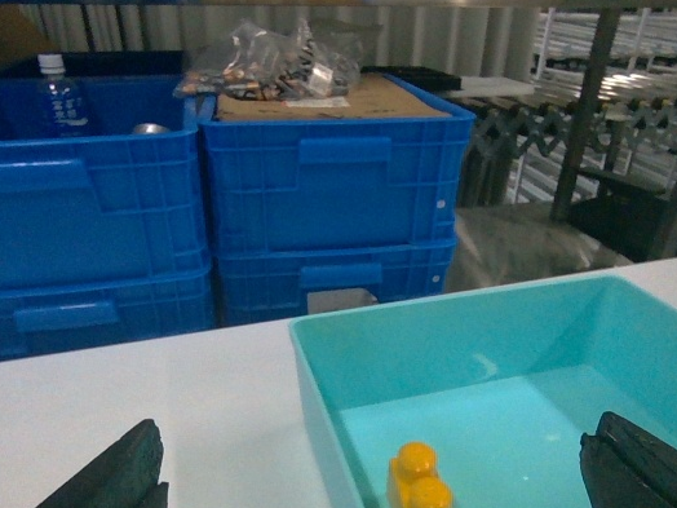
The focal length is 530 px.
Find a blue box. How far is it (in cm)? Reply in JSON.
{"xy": [265, 288], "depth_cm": 66.9}
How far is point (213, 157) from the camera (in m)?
0.578
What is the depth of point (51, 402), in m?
0.481
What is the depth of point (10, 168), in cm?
48.3
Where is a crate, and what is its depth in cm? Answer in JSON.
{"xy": [343, 182], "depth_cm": 61.8}
